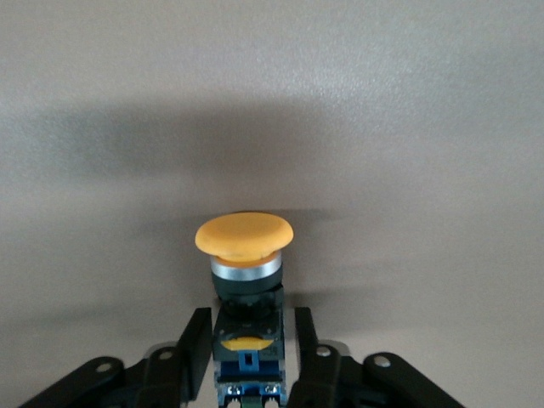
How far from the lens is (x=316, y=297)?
15.6 centimetres

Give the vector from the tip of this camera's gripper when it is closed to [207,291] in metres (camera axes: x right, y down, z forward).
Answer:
(-0.020, -0.019, -0.009)

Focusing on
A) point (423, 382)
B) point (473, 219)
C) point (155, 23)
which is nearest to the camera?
point (423, 382)

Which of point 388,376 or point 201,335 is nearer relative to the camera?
point 388,376

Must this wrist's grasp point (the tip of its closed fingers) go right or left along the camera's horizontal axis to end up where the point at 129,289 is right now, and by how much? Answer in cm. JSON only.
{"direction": "left", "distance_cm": 5.7}

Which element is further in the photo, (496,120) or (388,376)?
(496,120)

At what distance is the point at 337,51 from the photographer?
0.128m

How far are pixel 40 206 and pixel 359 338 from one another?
160 millimetres

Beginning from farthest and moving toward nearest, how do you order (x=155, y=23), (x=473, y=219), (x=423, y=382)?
(x=473, y=219), (x=155, y=23), (x=423, y=382)

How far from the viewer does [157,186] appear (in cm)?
14.2

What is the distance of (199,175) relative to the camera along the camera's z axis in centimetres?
14.0

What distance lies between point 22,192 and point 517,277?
22.8 centimetres

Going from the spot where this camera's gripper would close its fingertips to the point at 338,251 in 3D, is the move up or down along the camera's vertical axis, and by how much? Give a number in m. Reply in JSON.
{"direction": "up", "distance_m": 0.039}

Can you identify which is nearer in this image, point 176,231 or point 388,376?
point 388,376

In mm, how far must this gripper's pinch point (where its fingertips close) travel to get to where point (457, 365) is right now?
107

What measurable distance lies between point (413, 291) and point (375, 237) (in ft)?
0.113

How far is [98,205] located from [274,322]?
0.299 ft

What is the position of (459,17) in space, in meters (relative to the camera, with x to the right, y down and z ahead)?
(0.071, -0.072, 0.125)

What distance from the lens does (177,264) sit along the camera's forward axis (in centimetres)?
15.1

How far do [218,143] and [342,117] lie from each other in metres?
0.053

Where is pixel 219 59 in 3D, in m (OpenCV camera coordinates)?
(-0.021, -0.057, 0.129)

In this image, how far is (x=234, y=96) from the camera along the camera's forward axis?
132mm

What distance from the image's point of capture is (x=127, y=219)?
0.477 ft

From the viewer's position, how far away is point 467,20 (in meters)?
0.125

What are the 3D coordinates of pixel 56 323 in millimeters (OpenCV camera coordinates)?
(-106, 58, 159)

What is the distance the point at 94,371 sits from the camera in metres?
0.105

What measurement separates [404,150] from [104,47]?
12.7cm
